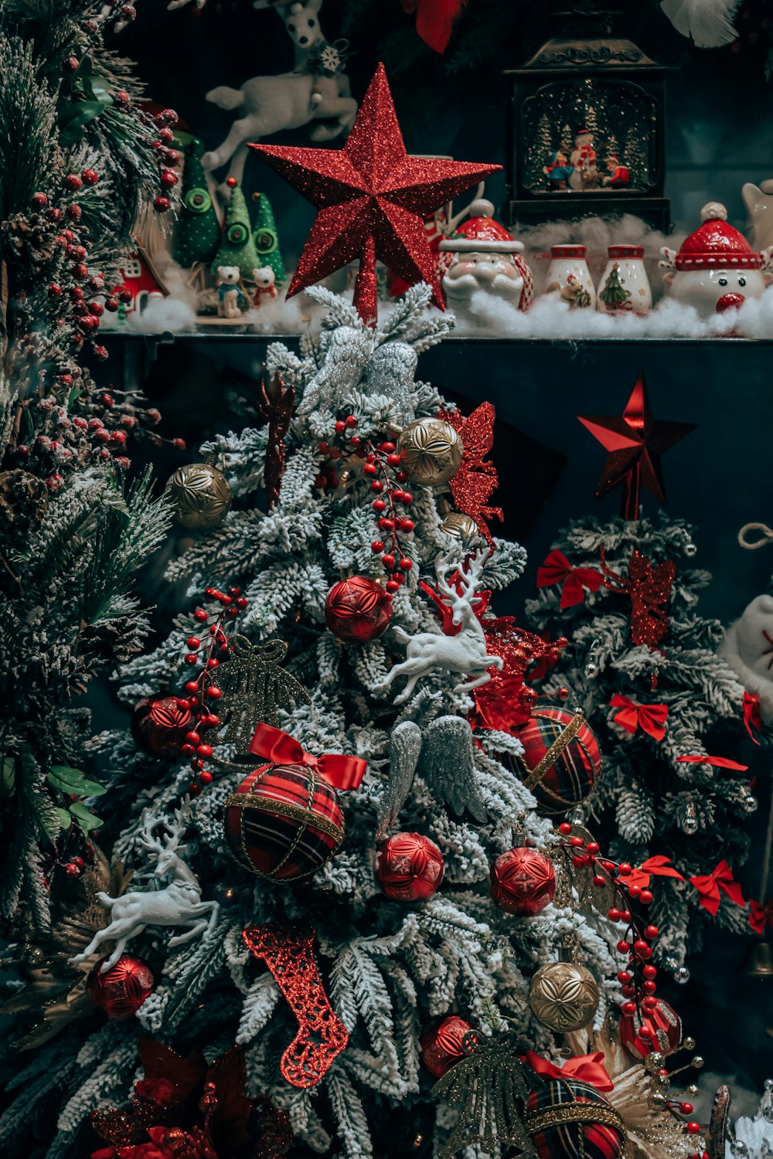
1. Teleop here, how wide is the white reindeer figurine located at (159, 899) so I can set the jaws? Answer in a sentence.
My estimate is 0.3 ft.
2. The silver glitter wing ornament located at (399, 774) and the red berry sprig located at (208, 678): which is the larger item? Answer in a sentence.
The red berry sprig is larger.
3. What's the minimum gripper opening that fits around the red glitter star tree topper located at (370, 199)? Tell me briefly.
Roughly 0.8 ft.
4. Okay, and how long is the red glitter stocking ornament located at (301, 1000)? Answer in a sentence.
It's about 0.4 ft long.
5. What would you say the width of the plaid tartan bauble located at (283, 822) is? Answer in a sentence.
That'd be about 0.3 ft.
6. How long would the white reindeer figurine located at (159, 899) be if I held it up to a ruler? Answer in a sentence.
It's 0.5 ft long.
7. How far do you reckon the red glitter stocking ornament located at (301, 1000) is from the silver glitter wing ornament located at (399, 774)? Answer in a sentence.
I get 0.7 ft.
